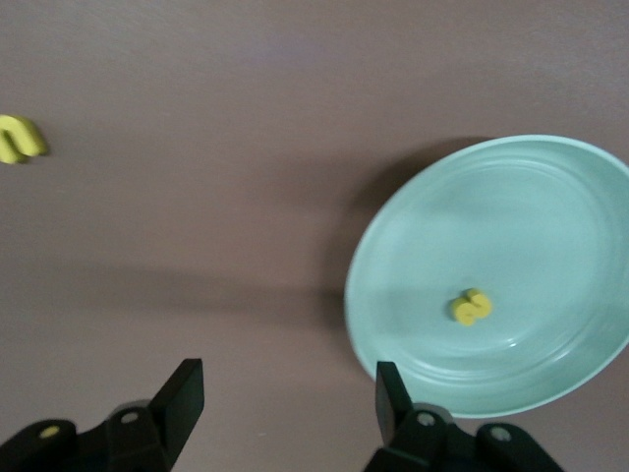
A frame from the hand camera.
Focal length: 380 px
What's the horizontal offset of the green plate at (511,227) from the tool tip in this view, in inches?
5.4 to the right
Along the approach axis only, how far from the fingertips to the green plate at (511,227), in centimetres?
8.5
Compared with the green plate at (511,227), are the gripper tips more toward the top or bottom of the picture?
bottom
